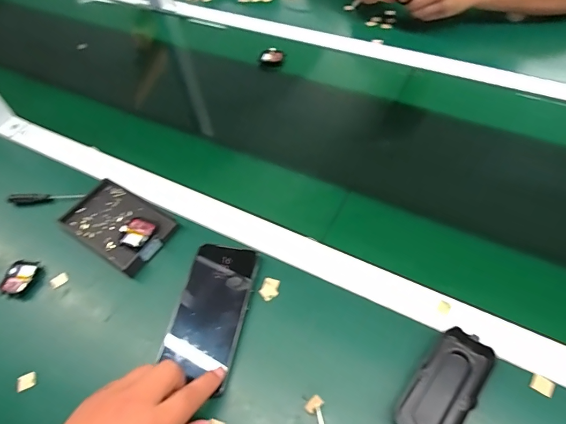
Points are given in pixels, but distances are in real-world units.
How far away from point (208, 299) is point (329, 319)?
0.449 ft

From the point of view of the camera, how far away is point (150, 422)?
0.311 m

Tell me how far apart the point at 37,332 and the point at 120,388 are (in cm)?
17.7

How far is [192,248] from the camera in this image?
1.599 feet

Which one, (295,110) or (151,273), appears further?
(295,110)

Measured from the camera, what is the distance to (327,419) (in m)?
0.359

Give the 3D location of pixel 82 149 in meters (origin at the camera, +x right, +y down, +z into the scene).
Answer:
(-0.334, -0.105, 0.634)

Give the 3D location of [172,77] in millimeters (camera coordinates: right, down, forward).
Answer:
(-325, -398, 1124)

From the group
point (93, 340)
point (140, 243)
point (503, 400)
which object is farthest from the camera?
point (140, 243)

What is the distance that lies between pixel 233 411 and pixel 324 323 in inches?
5.02

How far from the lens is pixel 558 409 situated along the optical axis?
352mm

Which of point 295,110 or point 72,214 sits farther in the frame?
point 295,110

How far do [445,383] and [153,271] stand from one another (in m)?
0.348

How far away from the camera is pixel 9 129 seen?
65.0 cm

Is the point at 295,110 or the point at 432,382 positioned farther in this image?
the point at 295,110

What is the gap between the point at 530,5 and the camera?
0.715 meters

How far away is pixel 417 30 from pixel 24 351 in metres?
0.840

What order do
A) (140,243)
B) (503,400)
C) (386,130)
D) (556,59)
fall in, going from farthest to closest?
1. (386,130)
2. (556,59)
3. (140,243)
4. (503,400)

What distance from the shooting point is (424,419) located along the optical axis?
34.9 cm

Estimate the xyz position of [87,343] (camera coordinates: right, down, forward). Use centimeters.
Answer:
(-22.0, 14.8, 42.8)

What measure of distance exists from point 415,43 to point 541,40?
0.790 ft

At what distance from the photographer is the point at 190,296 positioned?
43.1 cm

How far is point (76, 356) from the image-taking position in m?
0.422
